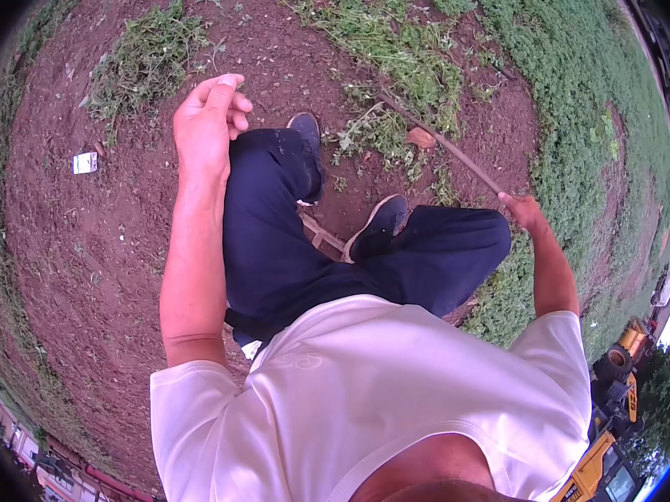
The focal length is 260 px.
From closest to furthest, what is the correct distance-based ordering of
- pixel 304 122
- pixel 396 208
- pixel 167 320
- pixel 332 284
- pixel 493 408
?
1. pixel 493 408
2. pixel 167 320
3. pixel 332 284
4. pixel 304 122
5. pixel 396 208

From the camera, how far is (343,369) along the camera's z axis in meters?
0.23

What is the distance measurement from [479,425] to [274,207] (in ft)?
1.06

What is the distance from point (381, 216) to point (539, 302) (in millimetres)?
509

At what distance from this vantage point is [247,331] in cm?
42.6

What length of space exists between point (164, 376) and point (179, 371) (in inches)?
0.79

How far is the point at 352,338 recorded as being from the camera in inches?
11.30

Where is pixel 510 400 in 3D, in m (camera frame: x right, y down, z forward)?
(0.153, 0.132, 0.156)

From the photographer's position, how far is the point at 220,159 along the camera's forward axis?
0.733 feet

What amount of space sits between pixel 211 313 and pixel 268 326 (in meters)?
0.14

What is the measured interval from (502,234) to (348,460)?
45.5 centimetres

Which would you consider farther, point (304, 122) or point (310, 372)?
point (304, 122)

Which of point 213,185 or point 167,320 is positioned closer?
point 213,185

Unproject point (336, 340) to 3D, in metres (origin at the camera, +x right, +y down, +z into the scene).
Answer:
(0.002, 0.104, 0.284)

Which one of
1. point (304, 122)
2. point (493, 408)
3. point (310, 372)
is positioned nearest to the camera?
point (493, 408)

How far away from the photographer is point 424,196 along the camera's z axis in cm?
83.6

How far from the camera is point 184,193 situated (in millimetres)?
221

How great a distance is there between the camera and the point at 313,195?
2.256 feet

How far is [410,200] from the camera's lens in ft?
2.65

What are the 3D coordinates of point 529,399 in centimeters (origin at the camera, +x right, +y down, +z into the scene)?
(17.3, 13.4, 15.1)

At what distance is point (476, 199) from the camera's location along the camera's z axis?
0.88 metres

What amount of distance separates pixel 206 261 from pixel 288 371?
155mm
